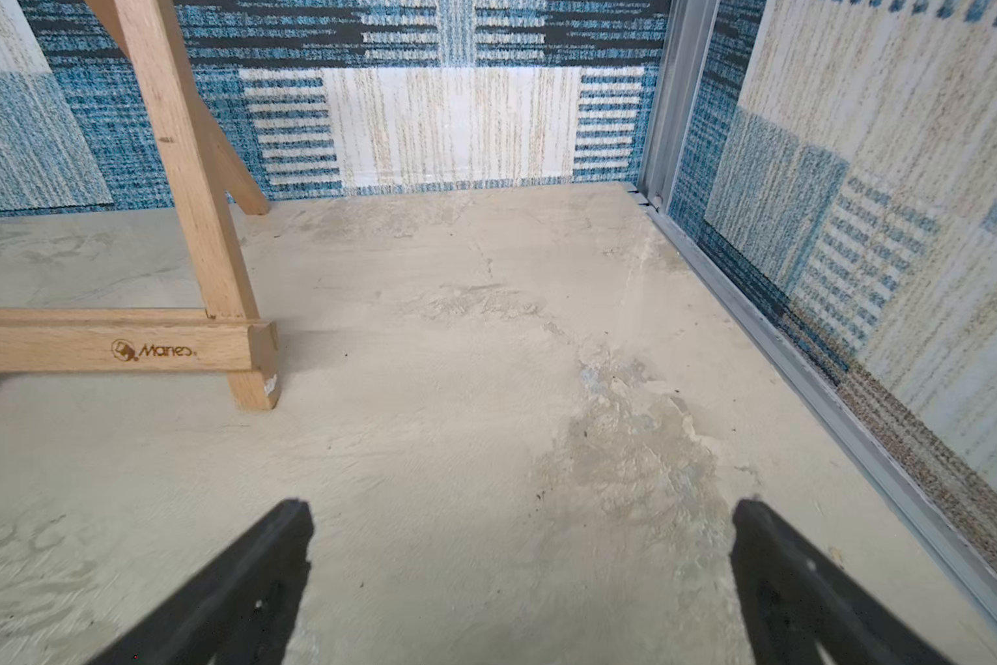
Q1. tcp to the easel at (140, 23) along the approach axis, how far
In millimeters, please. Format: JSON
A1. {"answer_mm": 162}

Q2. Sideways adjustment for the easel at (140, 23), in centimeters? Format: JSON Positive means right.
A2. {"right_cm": -17.5}

